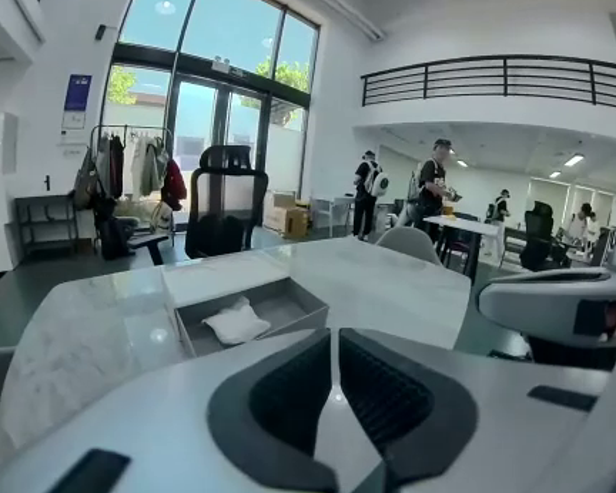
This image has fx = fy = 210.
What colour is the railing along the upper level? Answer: Black
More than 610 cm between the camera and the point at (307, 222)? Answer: No
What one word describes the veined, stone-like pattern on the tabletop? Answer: Marbled
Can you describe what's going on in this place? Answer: This is a bright, open indoor space with tall windows, a balcony with a dark railing, and several tables and chairs. An open box with something white inside sits on the table in front, while a rack of clothes stands near the glass doors. A few people are standing in the background, some wearing dark clothes and caps.
